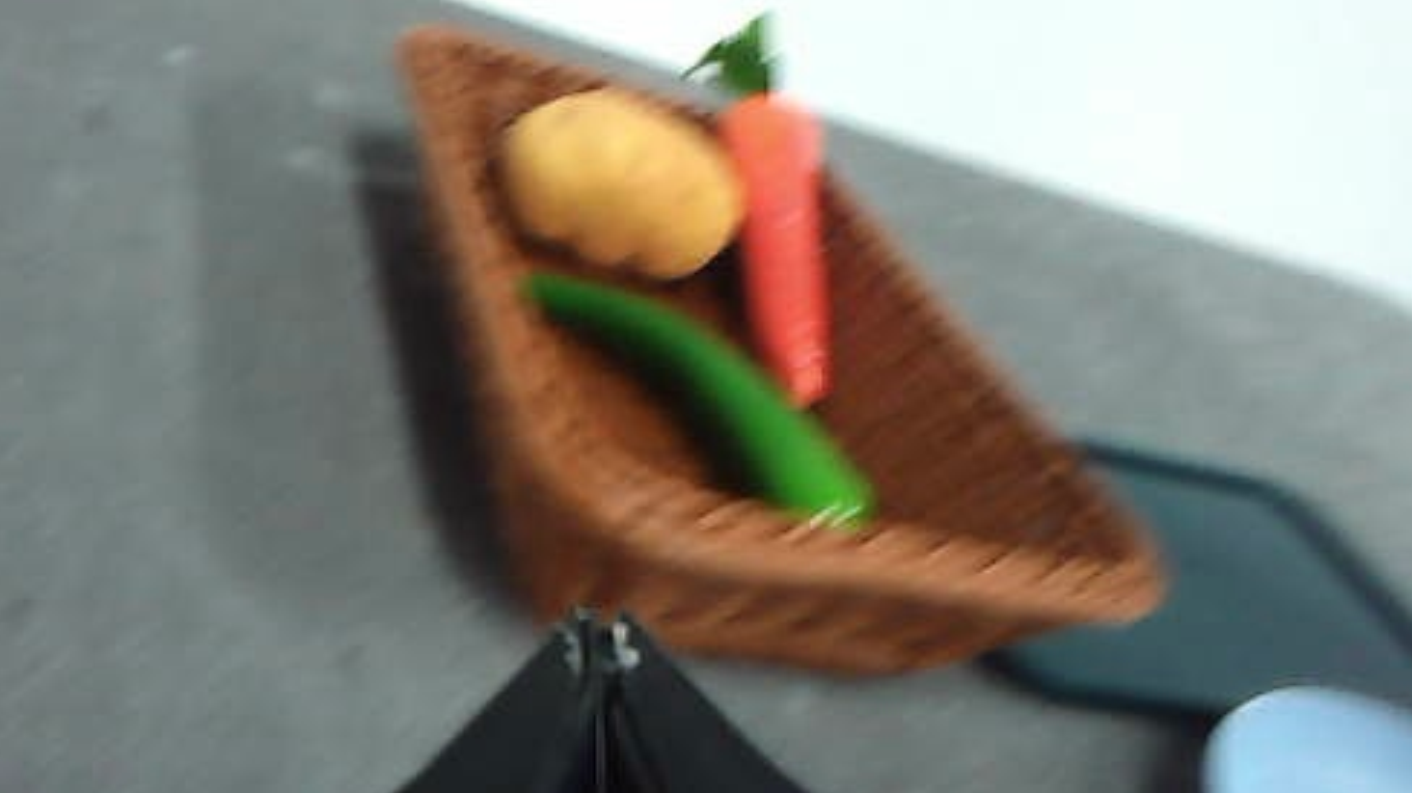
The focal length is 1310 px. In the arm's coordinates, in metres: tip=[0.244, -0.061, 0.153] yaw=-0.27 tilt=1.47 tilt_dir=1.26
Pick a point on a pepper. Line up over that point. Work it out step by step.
Pepper: at (710, 395)
Going straight down, the gripper lands: below the picture
Offset right in the picture ~ 0.070 m
Offset up in the picture ~ 0.258 m
Picture right, in the arm's axes = (cos(yaw), sin(yaw)) = (cos(-0.27), sin(-0.27)) = (0.964, -0.267)
Picture up, in the arm's axes = (-sin(yaw), cos(yaw)) = (0.267, 0.964)
Move = offset right * picture right + offset up * picture up = 0.070 * (0.964, -0.267) + 0.258 * (0.267, 0.964) = (0.136, 0.230) m
Goal = tip + move = (0.244, -0.061) + (0.136, 0.230) = (0.380, 0.169) m
Length of the move = sqrt(0.136**2 + 0.230**2) = 0.267 m
Lined up before the move (within 0.02 m)? 0.267 >= 0.02, so no
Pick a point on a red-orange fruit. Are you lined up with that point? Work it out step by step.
Red-orange fruit: at (782, 244)
Going straight down, the gripper lands: below the picture
Offset right in the picture ~ 0.096 m
Offset up in the picture ~ 0.354 m
Picture right, in the arm's axes = (cos(yaw), sin(yaw)) = (cos(-0.27), sin(-0.27)) = (0.964, -0.267)
Picture up, in the arm's axes = (-sin(yaw), cos(yaw)) = (0.267, 0.964)
Move = offset right * picture right + offset up * picture up = 0.096 * (0.964, -0.267) + 0.354 * (0.267, 0.964) = (0.187, 0.316) m
Goal = tip + move = (0.244, -0.061) + (0.187, 0.316) = (0.431, 0.255) m
Length of the move = sqrt(0.187**2 + 0.316**2) = 0.367 m
Lined up (within 0.02 m)? 0.367 >= 0.02, so no
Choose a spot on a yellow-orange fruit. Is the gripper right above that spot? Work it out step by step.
Yellow-orange fruit: at (623, 183)
Going straight down, the gripper lands: below the picture
Offset right in the picture ~ 0.030 m
Offset up in the picture ~ 0.341 m
Picture right, in the arm's axes = (cos(yaw), sin(yaw)) = (cos(-0.27), sin(-0.27)) = (0.964, -0.267)
Picture up, in the arm's axes = (-sin(yaw), cos(yaw)) = (0.267, 0.964)
Move = offset right * picture right + offset up * picture up = 0.030 * (0.964, -0.267) + 0.341 * (0.267, 0.964) = (0.120, 0.321) m
Goal = tip + move = (0.244, -0.061) + (0.120, 0.321) = (0.364, 0.260) m
Length of the move = sqrt(0.120**2 + 0.321**2) = 0.343 m
Lined up (within 0.02 m)? 0.343 >= 0.02, so no
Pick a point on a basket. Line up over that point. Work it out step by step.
Basket: at (927, 493)
Going straight down, the gripper lands: below the picture
Offset right in the picture ~ 0.150 m
Offset up in the picture ~ 0.257 m
Picture right, in the arm's axes = (cos(yaw), sin(yaw)) = (cos(-0.27), sin(-0.27)) = (0.964, -0.267)
Picture up, in the arm's axes = (-sin(yaw), cos(yaw)) = (0.267, 0.964)
Move = offset right * picture right + offset up * picture up = 0.150 * (0.964, -0.267) + 0.257 * (0.267, 0.964) = (0.213, 0.208) m
Goal = tip + move = (0.244, -0.061) + (0.213, 0.208) = (0.457, 0.147) m
Length of the move = sqrt(0.213**2 + 0.208**2) = 0.298 m
Lined up before the move (within 0.02 m)? 0.298 >= 0.02, so no
